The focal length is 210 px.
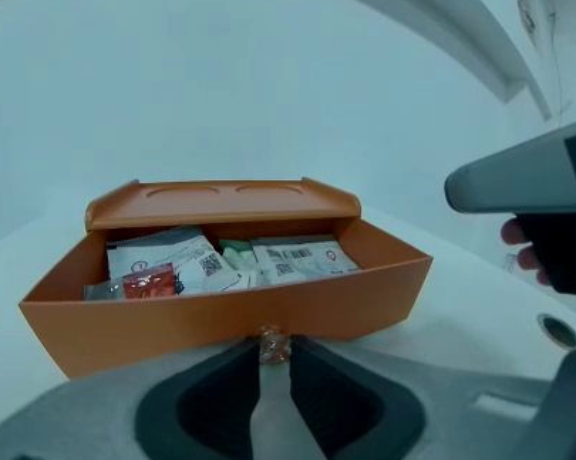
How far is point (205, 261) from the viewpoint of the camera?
5.51 inches

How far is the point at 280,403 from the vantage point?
112mm

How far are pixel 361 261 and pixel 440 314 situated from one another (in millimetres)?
109

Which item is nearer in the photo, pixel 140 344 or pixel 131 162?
pixel 140 344

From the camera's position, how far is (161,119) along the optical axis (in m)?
0.35

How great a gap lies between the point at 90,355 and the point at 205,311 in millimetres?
86

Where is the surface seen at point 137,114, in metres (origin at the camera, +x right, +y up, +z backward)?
(-0.282, 0.223, -0.326)

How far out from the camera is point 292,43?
37.4 cm

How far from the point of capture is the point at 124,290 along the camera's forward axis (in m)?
0.12

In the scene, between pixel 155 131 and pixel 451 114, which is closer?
pixel 155 131

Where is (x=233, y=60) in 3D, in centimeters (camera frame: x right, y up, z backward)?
(-10.1, 33.5, -35.2)

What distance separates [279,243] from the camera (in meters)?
0.20

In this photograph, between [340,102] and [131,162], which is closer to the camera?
[131,162]

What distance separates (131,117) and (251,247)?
375mm

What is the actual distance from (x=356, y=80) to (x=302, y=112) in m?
0.17

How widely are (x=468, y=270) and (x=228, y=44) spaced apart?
0.58 m

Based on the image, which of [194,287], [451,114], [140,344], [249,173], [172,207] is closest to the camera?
[140,344]

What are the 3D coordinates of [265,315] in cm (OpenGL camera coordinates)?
(-1.2, -4.7, -11.2)

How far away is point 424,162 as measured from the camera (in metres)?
0.61

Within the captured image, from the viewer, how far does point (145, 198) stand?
187 millimetres

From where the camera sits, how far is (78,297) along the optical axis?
11.2cm

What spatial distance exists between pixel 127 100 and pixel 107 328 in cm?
42.4

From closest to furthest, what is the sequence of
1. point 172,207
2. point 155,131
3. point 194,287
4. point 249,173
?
1. point 194,287
2. point 172,207
3. point 155,131
4. point 249,173
